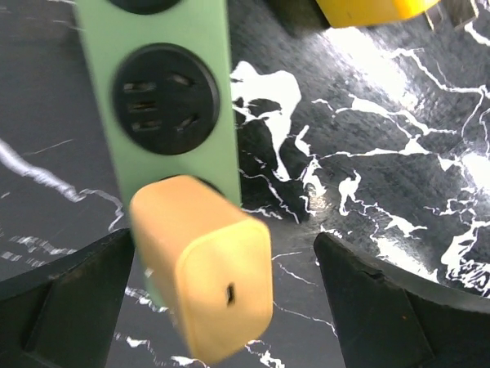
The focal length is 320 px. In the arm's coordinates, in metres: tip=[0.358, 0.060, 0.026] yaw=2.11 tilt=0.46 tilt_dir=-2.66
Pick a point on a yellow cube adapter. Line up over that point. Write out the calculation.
Yellow cube adapter: at (341, 12)
Where the gripper would land: (225, 240)
Error right in the picture ≈ 0.037 m
Error up in the picture ≈ 0.092 m
Picture right, in the arm's axes = (cos(yaw), sin(yaw)) = (cos(2.11), sin(2.11)) = (-0.513, 0.858)
Picture up, in the arm's axes = (-sin(yaw), cos(yaw)) = (-0.858, -0.513)
Move = error right * picture right + error up * picture up = 0.037 * (-0.513, 0.858) + 0.092 * (-0.858, -0.513) = (-0.098, -0.015) m
New position = tip + move = (0.358, 0.060) + (-0.098, -0.015) = (0.260, 0.045) m
Length of the move = sqrt((-0.098)^2 + (-0.015)^2) = 0.099 m
Lined up already (within 0.02 m)? 0.099 >= 0.02, so no
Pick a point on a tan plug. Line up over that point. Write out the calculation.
Tan plug: at (206, 249)
Where the gripper would land: (225, 240)
Error right in the picture ≈ -0.006 m
Error up in the picture ≈ 0.035 m (as if seen from straight overhead; perspective puts the point's pixel below the landing spot)
Picture right, in the arm's axes = (cos(yaw), sin(yaw)) = (cos(2.11), sin(2.11)) = (-0.513, 0.858)
Picture up, in the arm's axes = (-sin(yaw), cos(yaw)) = (-0.858, -0.513)
Move = error right * picture right + error up * picture up = -0.006 * (-0.513, 0.858) + 0.035 * (-0.858, -0.513) = (-0.027, -0.023) m
New position = tip + move = (0.358, 0.060) + (-0.027, -0.023) = (0.331, 0.037) m
Length of the move = sqrt((-0.027)^2 + (-0.023)^2) = 0.035 m
Lined up already (within 0.02 m)? 0.035 >= 0.02, so no
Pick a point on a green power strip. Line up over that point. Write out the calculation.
Green power strip: at (194, 26)
Where the gripper would land: (225, 240)
Error right in the picture ≈ -0.011 m
Error up in the picture ≈ 0.087 m
Picture right, in the arm's axes = (cos(yaw), sin(yaw)) = (cos(2.11), sin(2.11)) = (-0.513, 0.858)
Picture up, in the arm's axes = (-sin(yaw), cos(yaw)) = (-0.858, -0.513)
Move = error right * picture right + error up * picture up = -0.011 * (-0.513, 0.858) + 0.087 * (-0.858, -0.513) = (-0.069, -0.054) m
New position = tip + move = (0.358, 0.060) + (-0.069, -0.054) = (0.289, 0.006) m
Length of the move = sqrt((-0.069)^2 + (-0.054)^2) = 0.088 m
Lined up already (within 0.02 m)? 0.088 >= 0.02, so no
